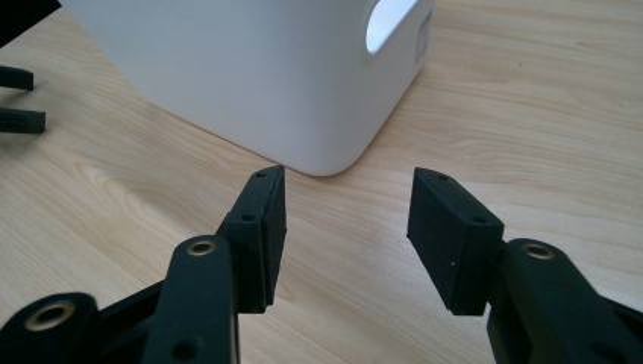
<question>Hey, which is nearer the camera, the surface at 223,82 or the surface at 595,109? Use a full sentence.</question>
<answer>Comparing how far the surface at 223,82 and the surface at 595,109 are from the camera, the nearer is the surface at 223,82.</answer>
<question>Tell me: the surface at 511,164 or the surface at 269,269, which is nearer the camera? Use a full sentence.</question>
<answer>Of the surface at 511,164 and the surface at 269,269, the lower depth value goes to the surface at 269,269.</answer>
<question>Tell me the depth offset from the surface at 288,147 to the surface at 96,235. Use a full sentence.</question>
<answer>Subtracting the depth of the surface at 288,147 from that of the surface at 96,235 gives 3.8 centimetres.</answer>
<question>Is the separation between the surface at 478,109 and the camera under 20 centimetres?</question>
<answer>no</answer>
